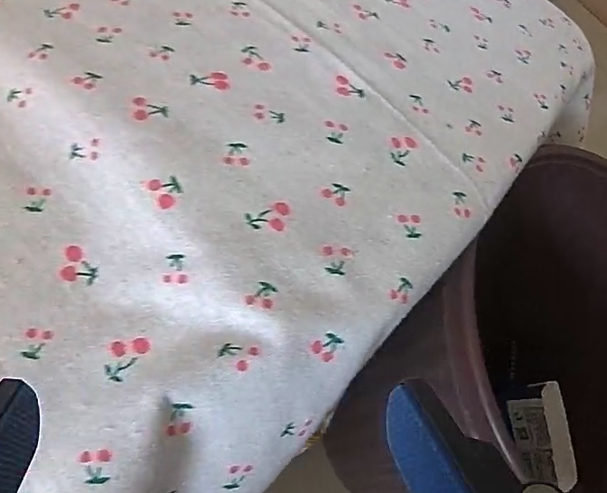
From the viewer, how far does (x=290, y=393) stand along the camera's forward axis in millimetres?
190

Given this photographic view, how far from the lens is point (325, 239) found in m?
0.214

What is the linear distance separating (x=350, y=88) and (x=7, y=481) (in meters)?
0.228

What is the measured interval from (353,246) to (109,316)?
0.096 meters

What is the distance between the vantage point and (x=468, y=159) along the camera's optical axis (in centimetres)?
26.3

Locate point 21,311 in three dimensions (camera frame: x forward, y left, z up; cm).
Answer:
(17.9, 10.0, -2.4)

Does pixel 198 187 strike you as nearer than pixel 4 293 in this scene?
No

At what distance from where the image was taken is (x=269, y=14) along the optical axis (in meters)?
0.275

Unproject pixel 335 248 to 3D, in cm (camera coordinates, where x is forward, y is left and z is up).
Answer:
(21.3, -1.2, -0.1)

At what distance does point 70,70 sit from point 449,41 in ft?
0.716

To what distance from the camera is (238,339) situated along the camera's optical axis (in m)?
0.186

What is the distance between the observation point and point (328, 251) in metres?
0.212

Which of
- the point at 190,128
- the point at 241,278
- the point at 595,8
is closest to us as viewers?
the point at 241,278

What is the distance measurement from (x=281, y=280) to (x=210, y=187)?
0.046 metres

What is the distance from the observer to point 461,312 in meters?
0.262

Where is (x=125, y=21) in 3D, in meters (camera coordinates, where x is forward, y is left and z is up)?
(0.246, 0.085, 0.111)

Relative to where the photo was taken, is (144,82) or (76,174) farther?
(144,82)

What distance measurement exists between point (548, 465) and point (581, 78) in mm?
288

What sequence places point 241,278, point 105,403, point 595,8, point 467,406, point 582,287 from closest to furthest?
1. point 105,403
2. point 241,278
3. point 467,406
4. point 582,287
5. point 595,8

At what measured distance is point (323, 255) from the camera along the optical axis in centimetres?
21.0

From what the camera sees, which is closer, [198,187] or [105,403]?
[105,403]

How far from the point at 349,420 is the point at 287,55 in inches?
11.48

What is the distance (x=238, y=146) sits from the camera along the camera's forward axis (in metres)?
0.225
